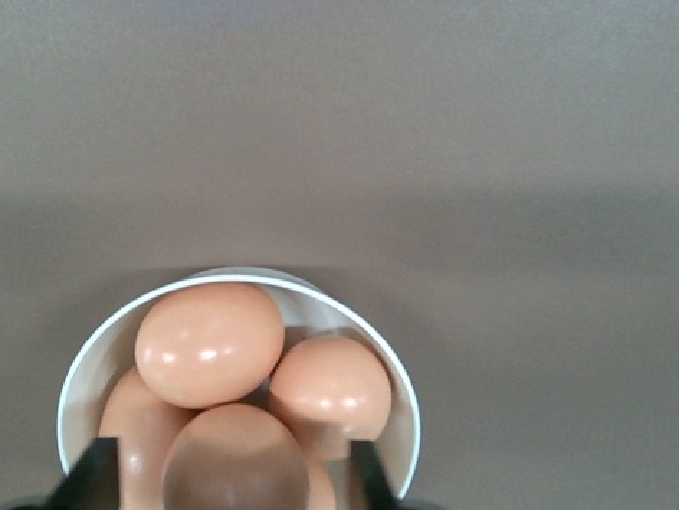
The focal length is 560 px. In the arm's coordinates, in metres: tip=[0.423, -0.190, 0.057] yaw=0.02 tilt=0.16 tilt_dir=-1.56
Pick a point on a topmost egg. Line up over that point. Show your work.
Topmost egg: pixel (236, 490)
Spot straight below the gripper: (237, 464)
Error right in the picture: about 0.000 m
Error up in the picture: about -0.002 m
Picture right, in the arm's axes = (cos(yaw), sin(yaw)) = (cos(0.02), sin(0.02)) = (1.000, 0.020)
Picture up, in the arm's axes = (-sin(yaw), cos(yaw)) = (-0.020, 1.000)
Move = error right * picture right + error up * picture up = 0.000 * (1.000, 0.020) + (-0.002) * (-0.020, 1.000) = (0.000, -0.002) m
New position = tip + move = (0.423, -0.190) + (0.000, -0.002) = (0.423, -0.192) m
Distance to move = sqrt(0.000^2 + (-0.002)^2) = 0.002 m
Lined up to begin with (within 0.02 m)? 0.002 < 0.02, so yes
